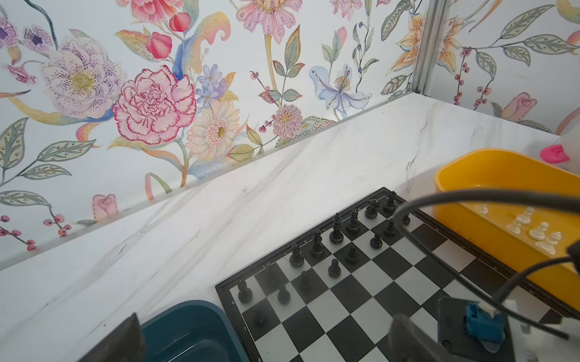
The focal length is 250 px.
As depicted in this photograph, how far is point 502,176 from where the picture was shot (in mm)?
446

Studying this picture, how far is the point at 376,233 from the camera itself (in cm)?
35.8

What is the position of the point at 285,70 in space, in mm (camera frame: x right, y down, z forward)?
(-13, -241, 596)

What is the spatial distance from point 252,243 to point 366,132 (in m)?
0.398

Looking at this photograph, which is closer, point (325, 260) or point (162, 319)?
point (162, 319)

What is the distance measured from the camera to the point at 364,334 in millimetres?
277

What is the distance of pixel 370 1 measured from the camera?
0.636 metres

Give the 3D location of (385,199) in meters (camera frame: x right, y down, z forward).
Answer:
(0.156, 0.029, 0.434)

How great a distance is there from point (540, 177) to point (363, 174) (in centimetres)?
25.0

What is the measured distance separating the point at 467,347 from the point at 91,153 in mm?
566

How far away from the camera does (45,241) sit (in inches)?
17.72

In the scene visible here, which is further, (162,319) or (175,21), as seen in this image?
(175,21)

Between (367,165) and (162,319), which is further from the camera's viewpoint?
(367,165)

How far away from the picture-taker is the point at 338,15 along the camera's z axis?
60.8 centimetres

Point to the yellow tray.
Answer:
[456, 179]

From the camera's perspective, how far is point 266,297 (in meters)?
0.313

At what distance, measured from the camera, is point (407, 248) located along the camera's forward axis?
14.15 inches

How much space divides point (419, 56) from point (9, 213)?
3.426 ft
